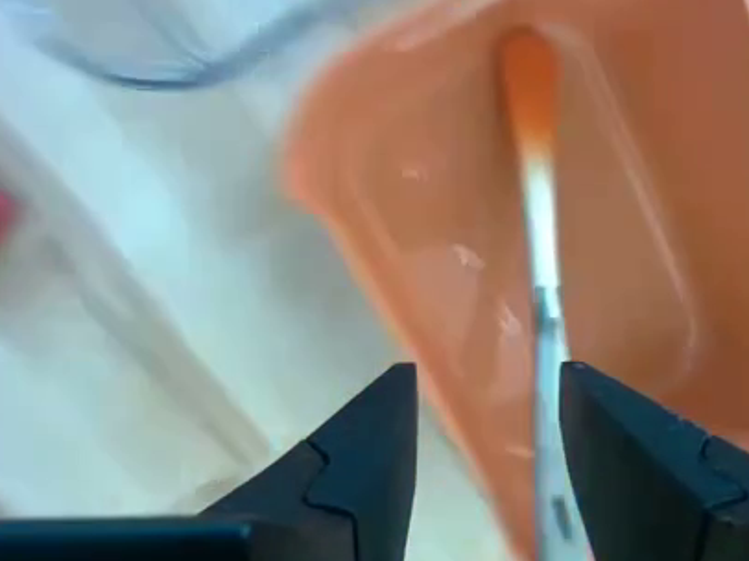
How far forward until the jaws are level with the slim utensil seen at (539, 240)? Roughly is fine. Spell it out.
Twelve centimetres
Should you shift left or right to be lined up with the slim utensil seen at (539, 240)?
Right
